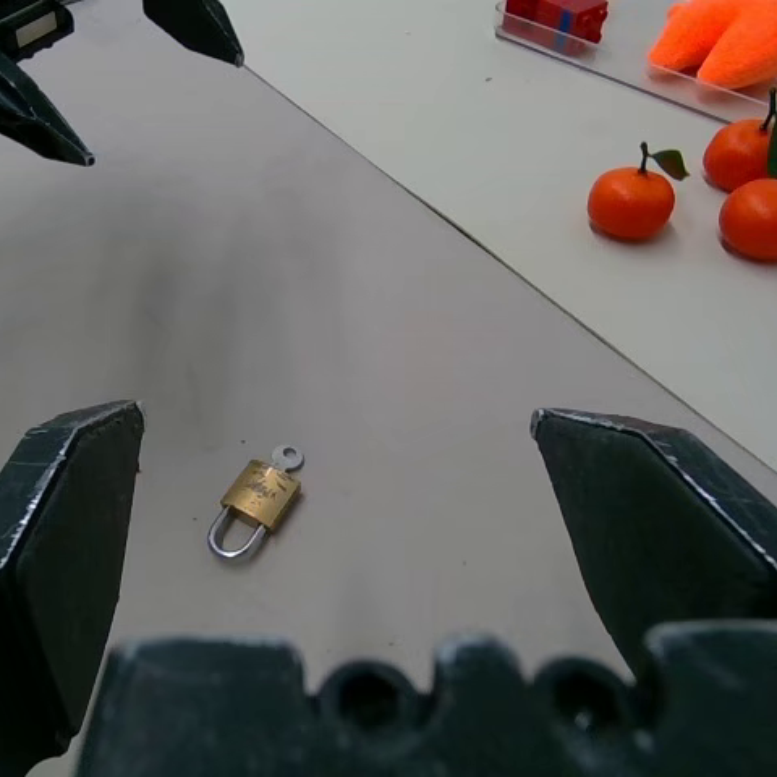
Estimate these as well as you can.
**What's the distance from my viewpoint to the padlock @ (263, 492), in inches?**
About 9.7 inches

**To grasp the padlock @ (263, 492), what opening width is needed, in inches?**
About 0.9 inches

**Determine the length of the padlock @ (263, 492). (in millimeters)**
About 40 millimeters

